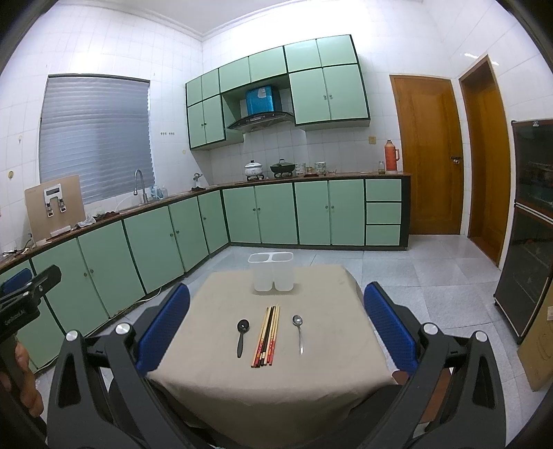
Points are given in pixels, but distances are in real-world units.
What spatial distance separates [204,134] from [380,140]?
222.3 cm

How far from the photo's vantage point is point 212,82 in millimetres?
2243

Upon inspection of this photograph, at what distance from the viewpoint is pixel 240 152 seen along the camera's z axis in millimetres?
2877

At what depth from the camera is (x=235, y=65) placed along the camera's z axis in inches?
80.88

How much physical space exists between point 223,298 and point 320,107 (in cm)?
199.8

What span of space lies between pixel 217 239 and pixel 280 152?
1.372 meters

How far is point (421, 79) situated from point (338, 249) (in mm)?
2380

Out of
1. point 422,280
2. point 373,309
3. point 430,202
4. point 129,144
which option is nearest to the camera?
point 373,309

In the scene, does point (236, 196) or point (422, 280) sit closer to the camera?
point (422, 280)

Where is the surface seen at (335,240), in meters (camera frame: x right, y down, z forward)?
(0.610, 0.148, 2.194)

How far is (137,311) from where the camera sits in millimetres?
1374

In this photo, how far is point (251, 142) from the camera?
2.776 meters

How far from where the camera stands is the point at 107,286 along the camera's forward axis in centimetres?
119.3

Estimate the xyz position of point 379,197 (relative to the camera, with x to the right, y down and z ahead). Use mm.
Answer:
(989, -282, 1880)

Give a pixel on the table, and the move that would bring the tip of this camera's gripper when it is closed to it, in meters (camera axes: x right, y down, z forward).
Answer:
[325,359], offset (0.110, 0.273, 0.286)

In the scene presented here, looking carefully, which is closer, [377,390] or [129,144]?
[377,390]

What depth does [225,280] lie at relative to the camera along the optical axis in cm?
83.5

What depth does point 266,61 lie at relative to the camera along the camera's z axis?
6.282 feet
